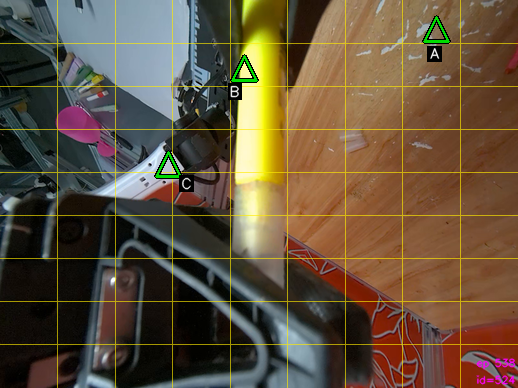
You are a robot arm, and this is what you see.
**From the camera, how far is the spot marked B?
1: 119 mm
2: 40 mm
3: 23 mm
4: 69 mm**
4

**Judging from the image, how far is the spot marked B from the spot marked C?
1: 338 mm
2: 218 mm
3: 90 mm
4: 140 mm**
1

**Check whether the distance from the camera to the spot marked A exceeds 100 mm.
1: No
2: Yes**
2

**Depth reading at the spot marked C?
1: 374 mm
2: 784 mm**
1

